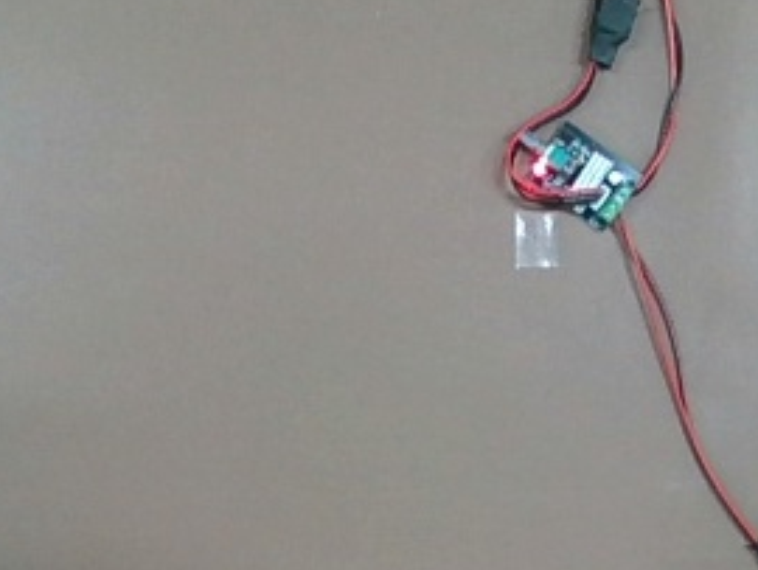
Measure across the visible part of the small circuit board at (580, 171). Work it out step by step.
Actual size ≈ 5.0 cm
Opposite edges: (547, 145), (624, 205)
Size in the image = √((624 − 547)² + (205 − 145)²) = 98 px
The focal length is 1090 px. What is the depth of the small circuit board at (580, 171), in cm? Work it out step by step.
Distance from the camera = focal length × actual size ÷ size in the image = 1090 × 5.0 ÷ 98 = 55.6 cm
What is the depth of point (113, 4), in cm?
55.1
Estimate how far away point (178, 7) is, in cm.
55.2
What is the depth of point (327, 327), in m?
0.572
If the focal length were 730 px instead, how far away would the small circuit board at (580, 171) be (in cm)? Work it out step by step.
Distance from the camera = focal length × actual size ÷ size in the image = 730 × 5.0 ÷ 98 = 37.2 cm
